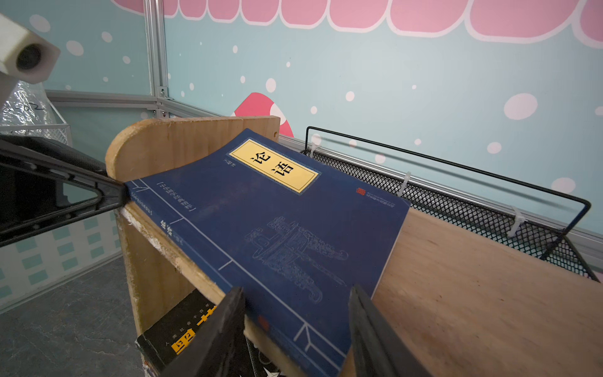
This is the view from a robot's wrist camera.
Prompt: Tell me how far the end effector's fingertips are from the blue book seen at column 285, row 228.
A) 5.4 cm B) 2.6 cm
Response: A)

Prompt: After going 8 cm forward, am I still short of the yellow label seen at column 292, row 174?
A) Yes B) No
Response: A)

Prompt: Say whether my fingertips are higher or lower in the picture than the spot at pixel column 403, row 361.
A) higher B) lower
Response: A)

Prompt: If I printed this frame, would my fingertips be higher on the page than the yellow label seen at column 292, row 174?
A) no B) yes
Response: A)

